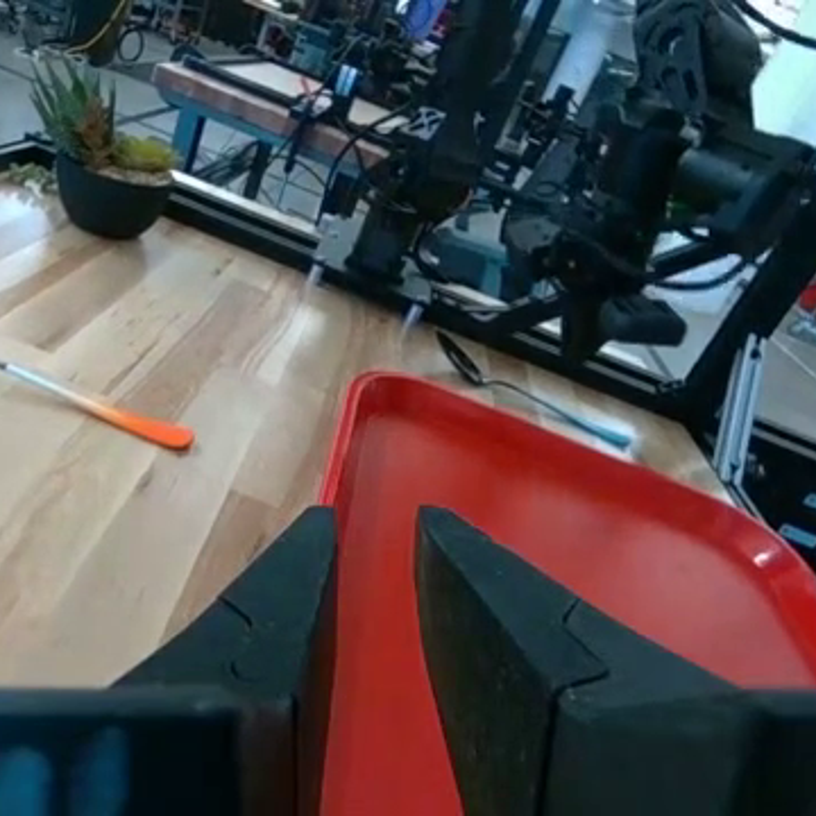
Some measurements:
With the gripper as reference, the tray @ (x=651, y=547) sits to the right.
The remaining forward travel before the fingers are even with the tray @ (x=651, y=547) is 34 centimeters.
